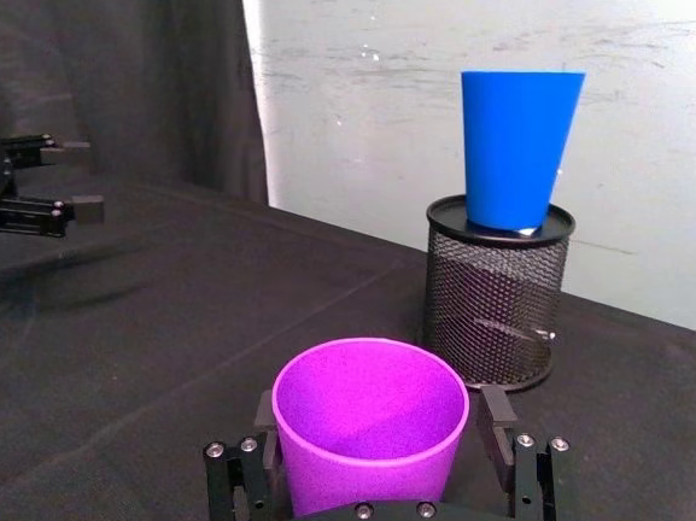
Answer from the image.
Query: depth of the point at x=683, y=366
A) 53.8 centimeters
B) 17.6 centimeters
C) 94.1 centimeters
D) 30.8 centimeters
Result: D)
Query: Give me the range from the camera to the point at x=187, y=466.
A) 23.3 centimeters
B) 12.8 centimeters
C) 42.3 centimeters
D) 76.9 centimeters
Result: A)
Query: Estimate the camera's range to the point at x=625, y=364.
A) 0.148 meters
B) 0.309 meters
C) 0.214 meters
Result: B)
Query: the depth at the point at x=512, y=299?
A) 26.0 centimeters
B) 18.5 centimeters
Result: A)
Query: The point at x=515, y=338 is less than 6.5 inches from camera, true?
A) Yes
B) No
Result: B)
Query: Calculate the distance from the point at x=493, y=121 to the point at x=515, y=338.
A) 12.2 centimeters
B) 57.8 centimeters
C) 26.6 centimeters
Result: A)
